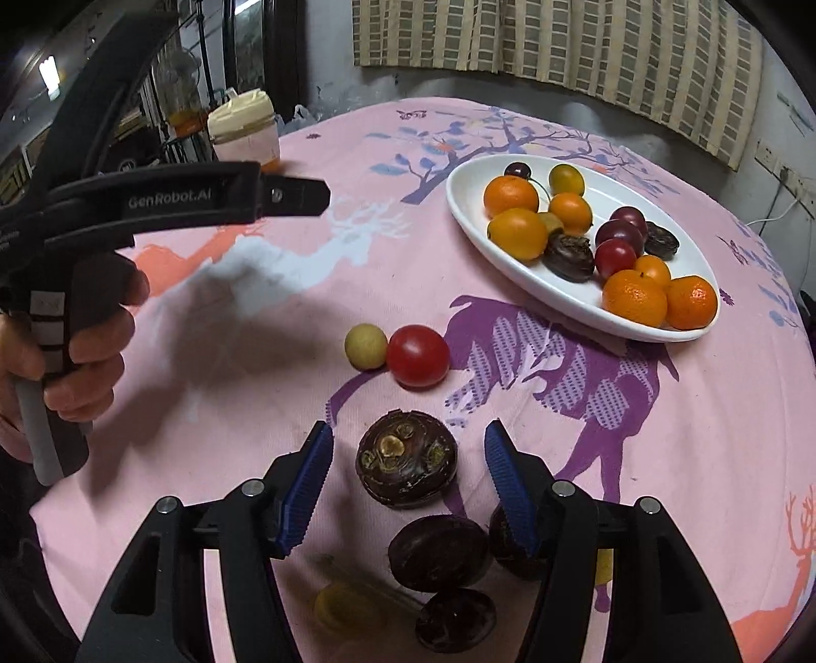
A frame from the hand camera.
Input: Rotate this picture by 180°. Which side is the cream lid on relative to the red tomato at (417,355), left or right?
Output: right
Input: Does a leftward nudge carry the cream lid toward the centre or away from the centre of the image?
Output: away from the centre
